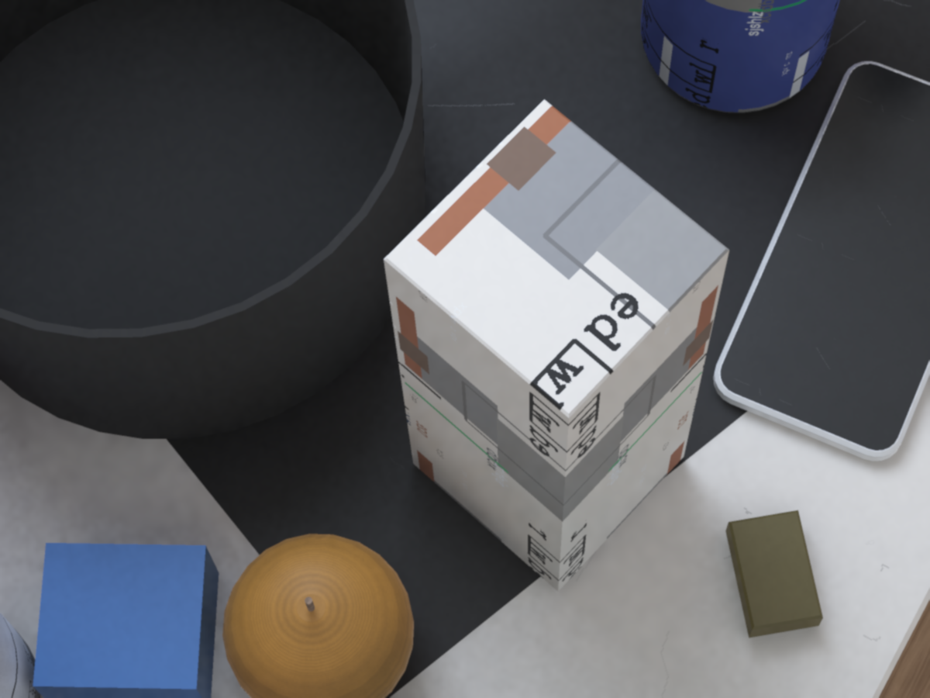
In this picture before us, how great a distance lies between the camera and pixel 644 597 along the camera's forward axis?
2.709 ft

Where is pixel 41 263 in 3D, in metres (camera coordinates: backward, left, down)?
(-0.872, 0.162, -0.033)

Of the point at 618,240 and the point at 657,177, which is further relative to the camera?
the point at 657,177

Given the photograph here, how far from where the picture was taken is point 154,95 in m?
0.896

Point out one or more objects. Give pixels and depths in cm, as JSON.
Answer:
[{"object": "phone", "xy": [845, 278], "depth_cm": 85.8}, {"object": "box", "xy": [552, 340], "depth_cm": 65.0}]

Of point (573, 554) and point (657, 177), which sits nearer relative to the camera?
point (573, 554)

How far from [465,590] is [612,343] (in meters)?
0.204

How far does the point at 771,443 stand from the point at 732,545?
47 mm

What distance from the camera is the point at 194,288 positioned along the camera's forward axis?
0.867m

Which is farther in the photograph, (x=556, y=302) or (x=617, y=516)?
(x=617, y=516)

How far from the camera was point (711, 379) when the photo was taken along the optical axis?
0.854 meters

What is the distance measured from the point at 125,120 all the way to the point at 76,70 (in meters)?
0.030

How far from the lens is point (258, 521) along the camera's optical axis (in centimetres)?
83.9

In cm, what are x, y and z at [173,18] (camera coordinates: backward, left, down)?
(-90.8, 11.6, -13.2)

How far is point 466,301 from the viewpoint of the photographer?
65.5 centimetres

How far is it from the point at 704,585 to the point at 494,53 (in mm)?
230

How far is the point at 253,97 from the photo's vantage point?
89.5cm

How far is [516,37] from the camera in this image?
906 millimetres
